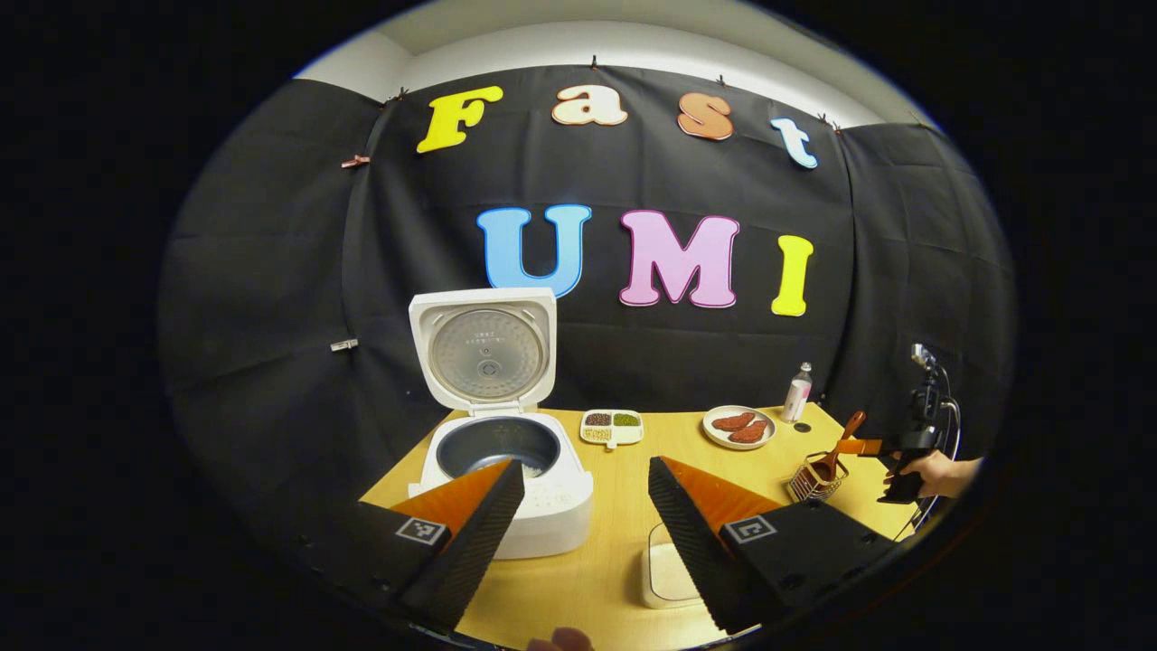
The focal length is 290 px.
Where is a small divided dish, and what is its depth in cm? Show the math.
Pixel: (613, 426)
Endpoints: (579, 429), (644, 429)
Apparent size = 644 − 579 = 65 px
True size ≈ 16.2 cm
Distance from the camera = focal length × true size / apparent size = 290 × 16.2 / 65 = 72.3 cm
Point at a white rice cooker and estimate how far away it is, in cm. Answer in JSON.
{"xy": [555, 516], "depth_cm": 25.3}
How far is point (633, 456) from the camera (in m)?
0.578
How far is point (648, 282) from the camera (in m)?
0.771
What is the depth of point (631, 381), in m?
0.836
